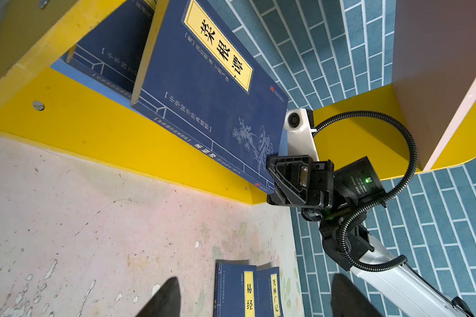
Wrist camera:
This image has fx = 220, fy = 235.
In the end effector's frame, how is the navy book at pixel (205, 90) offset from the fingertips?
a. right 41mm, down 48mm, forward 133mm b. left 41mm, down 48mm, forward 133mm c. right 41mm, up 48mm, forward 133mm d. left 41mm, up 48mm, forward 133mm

d. left 41mm, up 48mm, forward 133mm

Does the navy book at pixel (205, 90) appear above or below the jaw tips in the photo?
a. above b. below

a. above

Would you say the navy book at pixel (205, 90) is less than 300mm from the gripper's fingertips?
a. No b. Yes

b. Yes

